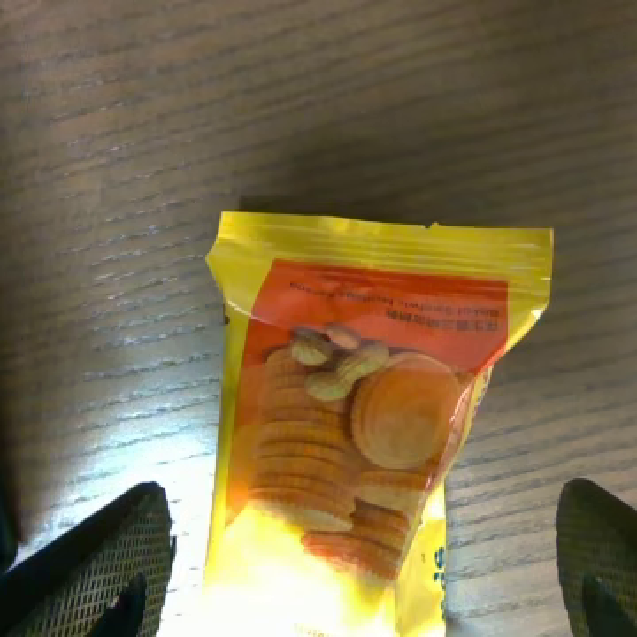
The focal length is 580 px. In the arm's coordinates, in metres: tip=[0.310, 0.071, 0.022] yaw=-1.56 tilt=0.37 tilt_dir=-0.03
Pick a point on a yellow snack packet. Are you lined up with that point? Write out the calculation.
Yellow snack packet: pixel (379, 310)
Spot straight below the gripper: (354, 526)
Offset right in the image ≈ 0.003 m
Offset up in the image ≈ 0.036 m
Image right, in the arm's axes = (cos(yaw), sin(yaw)) = (cos(-1.56), sin(-1.56)) = (0.011, -1.000)
Image up, in the arm's axes = (-sin(yaw), cos(yaw)) = (1.000, 0.011)
Move = offset right × image right + offset up × image up = 0.003 × (0.011, -1.000) + 0.036 × (1.000, 0.011) = (0.036, -0.003) m
Target = tip + move = (0.310, 0.071) + (0.036, -0.003) = (0.346, 0.068) m
Distance to move = √(0.036² + (-0.003)²) = 0.036 m
Lined up (within 0.02 m)? 0.036 ≥ 0.02, so no
